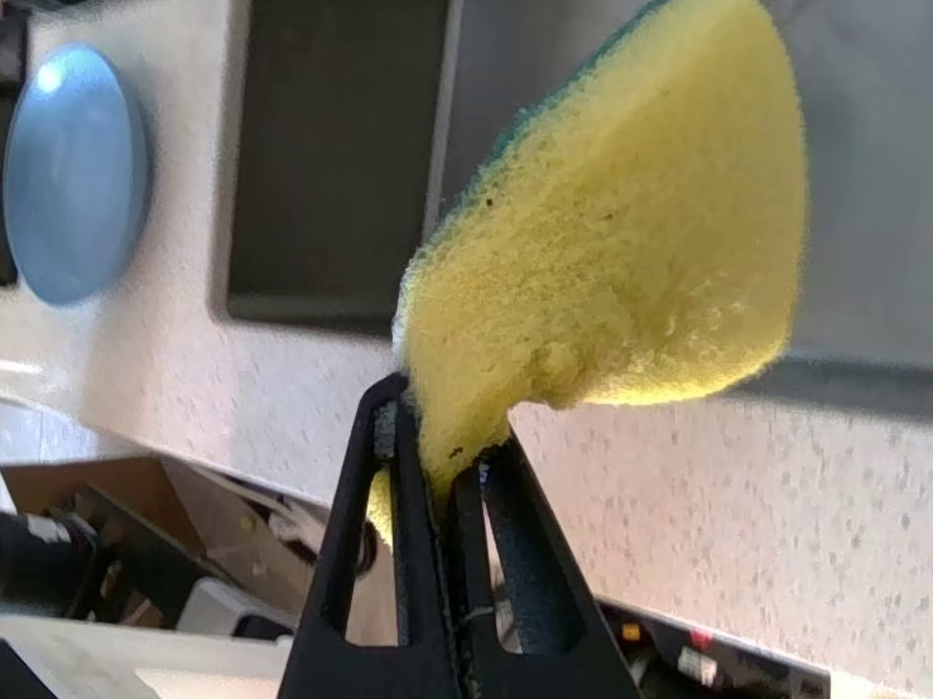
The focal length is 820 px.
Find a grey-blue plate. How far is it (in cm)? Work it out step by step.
Position in the image: (76, 172)
Opposite edges: (60, 306), (93, 47)
Size in pixels = √((93 − 60)² + (306 − 47)²) = 261 px
True size ≈ 19.7 cm
Distance = focal length × true size / size in pixels = 820 × 19.7 / 261 = 61.9 cm
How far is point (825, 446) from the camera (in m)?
0.309
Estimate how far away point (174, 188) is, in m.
0.588
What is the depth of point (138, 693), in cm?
33.6
